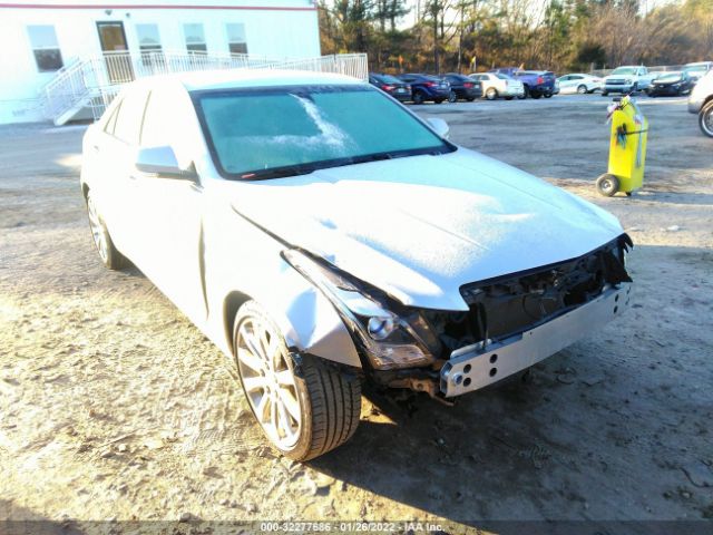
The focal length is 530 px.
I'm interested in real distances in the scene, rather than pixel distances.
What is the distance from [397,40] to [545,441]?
1849 inches

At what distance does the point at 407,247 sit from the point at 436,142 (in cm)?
170

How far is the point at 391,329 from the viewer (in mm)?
2078

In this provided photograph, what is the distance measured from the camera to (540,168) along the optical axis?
876cm

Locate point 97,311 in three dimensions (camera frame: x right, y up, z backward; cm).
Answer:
(-204, -35, -421)

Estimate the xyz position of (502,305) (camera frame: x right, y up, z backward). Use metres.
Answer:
(0.63, -0.16, -2.29)

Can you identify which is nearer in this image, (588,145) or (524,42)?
(588,145)

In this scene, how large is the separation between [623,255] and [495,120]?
14834 millimetres

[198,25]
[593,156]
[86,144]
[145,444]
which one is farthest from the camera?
[198,25]

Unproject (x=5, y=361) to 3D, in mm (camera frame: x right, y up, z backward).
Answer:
(-2311, -619, -3516)

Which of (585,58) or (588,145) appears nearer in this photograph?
(588,145)

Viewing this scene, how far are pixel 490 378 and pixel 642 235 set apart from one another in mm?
4036

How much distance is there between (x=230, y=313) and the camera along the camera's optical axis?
273cm

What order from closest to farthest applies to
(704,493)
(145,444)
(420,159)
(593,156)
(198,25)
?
(704,493), (145,444), (420,159), (593,156), (198,25)

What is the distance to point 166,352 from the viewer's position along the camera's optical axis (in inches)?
140

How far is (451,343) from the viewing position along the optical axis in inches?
85.3

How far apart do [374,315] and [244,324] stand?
2.57 ft

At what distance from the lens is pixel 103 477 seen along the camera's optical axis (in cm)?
250

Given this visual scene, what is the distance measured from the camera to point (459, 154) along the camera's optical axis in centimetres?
361

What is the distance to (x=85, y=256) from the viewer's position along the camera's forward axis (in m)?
5.50

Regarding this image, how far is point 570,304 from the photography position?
255 centimetres

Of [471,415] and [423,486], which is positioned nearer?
[423,486]

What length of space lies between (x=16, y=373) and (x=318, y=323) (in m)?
2.41
